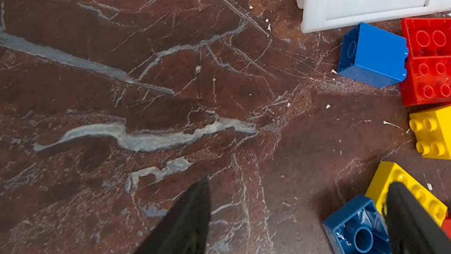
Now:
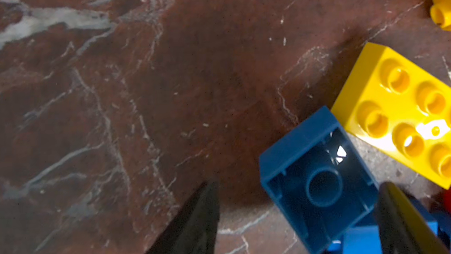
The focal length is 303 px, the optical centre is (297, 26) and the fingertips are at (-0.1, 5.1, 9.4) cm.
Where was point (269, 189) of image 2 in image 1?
[335, 235]
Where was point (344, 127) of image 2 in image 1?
[375, 205]
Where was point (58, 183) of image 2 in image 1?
[211, 225]
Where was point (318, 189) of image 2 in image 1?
[360, 241]
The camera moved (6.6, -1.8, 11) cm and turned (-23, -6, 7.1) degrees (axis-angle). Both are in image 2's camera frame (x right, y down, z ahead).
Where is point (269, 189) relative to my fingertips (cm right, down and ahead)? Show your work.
In image 1: (335, 235)
Lens distortion: small
Corrected for the turn = (335, 235) rotated by (23, 6, -7.1) degrees = (375, 84)
Disparity in x = 375 - 269 = 106 px
Pixels from centre = 375 - 297 = 78 px
Depth = (focal length * move right - pixels from centre * move ahead) / disparity = (303 * 6.6 - 78 * 11) / 106 = (1999.8 - 858) / 106 = 1141.8 / 106 = 10.8 cm
Right of the camera ≈ -1.0 cm
Down from the camera ≈ 5.4 cm
Offset = (right, down, depth) - fingertips = (-1.0, 5.4, 10.8) - (-0.1, 5.1, 9.4) = (-0.9, 0.3, 1.4) cm
Would closing now pinch that exact spot? maybe
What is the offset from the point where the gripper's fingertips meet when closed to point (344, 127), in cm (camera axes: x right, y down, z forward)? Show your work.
In image 1: (375, 205)
Lens distortion: small, but non-square pixels can throw off triangulation
Estimated depth ≈ 10.7 cm
Right of the camera ≈ 1.7 cm
Down from the camera ≈ 3.3 cm
Offset = (right, down, depth) - fingertips = (1.7, 3.3, 10.7) - (-0.1, 5.1, 9.4) = (1.8, -1.8, 1.3) cm
Would closing now pinch that exact spot? no
